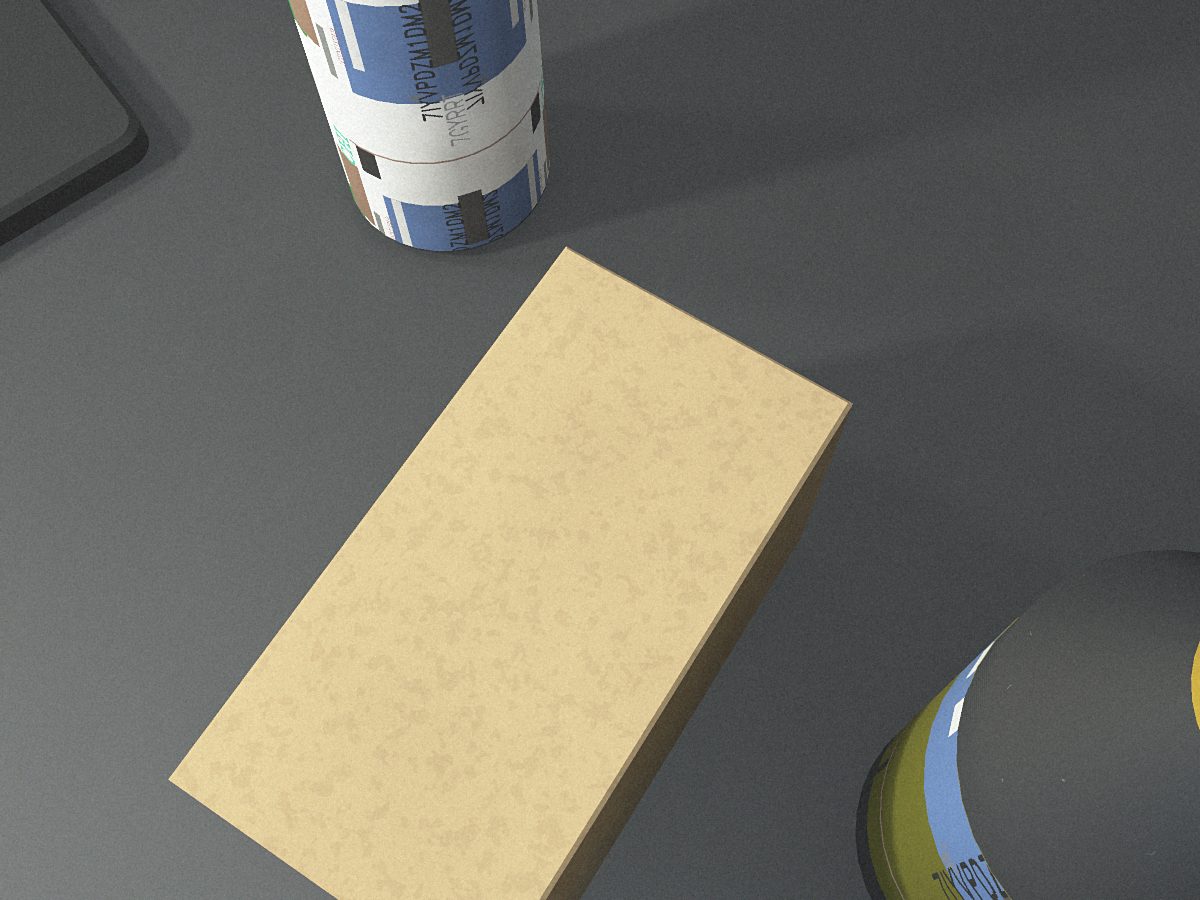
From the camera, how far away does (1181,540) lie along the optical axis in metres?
0.311

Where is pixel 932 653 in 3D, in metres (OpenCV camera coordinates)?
(0.076, 0.046, 0.301)

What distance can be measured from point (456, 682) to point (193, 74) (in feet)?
0.731

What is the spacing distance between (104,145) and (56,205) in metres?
0.020

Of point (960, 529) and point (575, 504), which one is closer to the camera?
point (575, 504)

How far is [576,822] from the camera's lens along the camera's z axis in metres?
0.212

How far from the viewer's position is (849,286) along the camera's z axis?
1.109 feet

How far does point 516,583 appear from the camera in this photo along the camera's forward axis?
0.745 ft

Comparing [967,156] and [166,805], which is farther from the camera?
[967,156]

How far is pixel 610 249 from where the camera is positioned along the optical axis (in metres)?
0.343

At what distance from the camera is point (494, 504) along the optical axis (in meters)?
0.233

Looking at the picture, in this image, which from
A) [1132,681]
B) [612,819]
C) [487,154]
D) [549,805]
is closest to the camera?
[1132,681]

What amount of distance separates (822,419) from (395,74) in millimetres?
115

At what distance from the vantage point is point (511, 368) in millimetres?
243

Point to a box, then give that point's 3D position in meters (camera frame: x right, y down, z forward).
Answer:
[526,607], at (-0.013, 0.027, 0.225)

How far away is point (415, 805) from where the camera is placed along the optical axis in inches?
8.39

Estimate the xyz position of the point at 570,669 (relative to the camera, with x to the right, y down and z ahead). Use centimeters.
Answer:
(-0.5, 3.7, 22.1)
